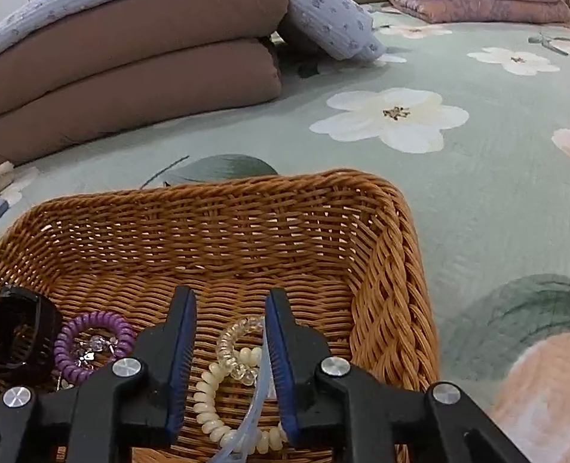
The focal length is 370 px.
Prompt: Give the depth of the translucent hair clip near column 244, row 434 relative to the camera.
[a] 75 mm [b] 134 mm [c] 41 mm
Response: b

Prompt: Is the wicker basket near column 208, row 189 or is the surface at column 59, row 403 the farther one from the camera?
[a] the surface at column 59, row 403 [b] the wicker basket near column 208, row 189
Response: b

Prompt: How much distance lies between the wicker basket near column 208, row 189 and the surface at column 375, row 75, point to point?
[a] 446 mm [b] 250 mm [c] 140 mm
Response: a

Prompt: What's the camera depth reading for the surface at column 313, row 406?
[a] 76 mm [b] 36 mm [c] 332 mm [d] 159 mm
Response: a

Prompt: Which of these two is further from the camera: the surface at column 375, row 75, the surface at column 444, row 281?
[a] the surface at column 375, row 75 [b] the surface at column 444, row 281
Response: a

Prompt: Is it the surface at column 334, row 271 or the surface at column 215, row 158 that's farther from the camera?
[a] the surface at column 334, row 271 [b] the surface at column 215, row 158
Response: b

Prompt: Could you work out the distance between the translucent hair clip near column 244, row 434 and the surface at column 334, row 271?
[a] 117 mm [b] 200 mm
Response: a

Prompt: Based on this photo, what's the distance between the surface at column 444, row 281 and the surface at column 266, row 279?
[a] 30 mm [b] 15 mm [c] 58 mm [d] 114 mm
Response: d

